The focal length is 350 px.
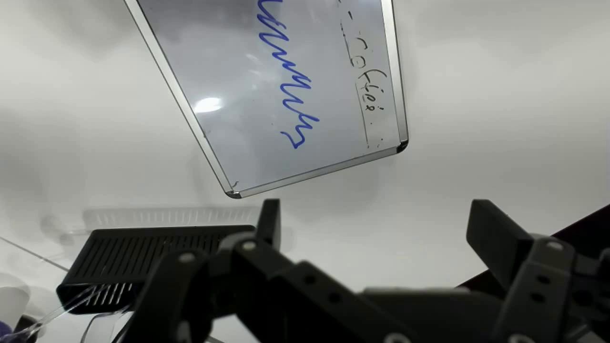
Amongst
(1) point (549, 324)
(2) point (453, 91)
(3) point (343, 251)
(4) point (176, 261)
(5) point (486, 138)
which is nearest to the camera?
(1) point (549, 324)

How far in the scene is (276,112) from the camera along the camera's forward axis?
477mm

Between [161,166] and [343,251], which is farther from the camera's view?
[343,251]

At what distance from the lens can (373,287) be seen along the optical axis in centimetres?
72.4

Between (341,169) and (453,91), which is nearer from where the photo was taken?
(453,91)

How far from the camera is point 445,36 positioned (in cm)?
44.4

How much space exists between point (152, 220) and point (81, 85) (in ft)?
0.734

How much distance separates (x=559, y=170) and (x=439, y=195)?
0.209 metres

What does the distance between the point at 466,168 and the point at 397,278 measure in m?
0.277

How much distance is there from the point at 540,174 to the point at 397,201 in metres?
0.248

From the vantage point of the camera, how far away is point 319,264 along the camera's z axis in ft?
2.178

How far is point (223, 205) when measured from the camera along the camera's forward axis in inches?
21.83

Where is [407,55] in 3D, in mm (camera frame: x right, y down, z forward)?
(129, -153, 453)

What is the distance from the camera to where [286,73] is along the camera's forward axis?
17.68 inches

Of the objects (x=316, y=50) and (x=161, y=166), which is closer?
(x=316, y=50)

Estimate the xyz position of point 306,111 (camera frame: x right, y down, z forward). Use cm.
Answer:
(-0.2, -8.5, 48.1)

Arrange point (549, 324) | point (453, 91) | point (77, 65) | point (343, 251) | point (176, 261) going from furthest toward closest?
point (343, 251) > point (453, 91) > point (77, 65) > point (176, 261) > point (549, 324)

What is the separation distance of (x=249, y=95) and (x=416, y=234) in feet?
1.313

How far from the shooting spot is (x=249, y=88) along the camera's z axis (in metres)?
0.454

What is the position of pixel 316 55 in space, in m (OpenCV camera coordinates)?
(0.011, -0.149, 0.440)

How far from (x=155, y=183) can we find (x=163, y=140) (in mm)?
75

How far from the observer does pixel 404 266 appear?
0.696m

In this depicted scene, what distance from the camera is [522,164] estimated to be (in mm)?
579
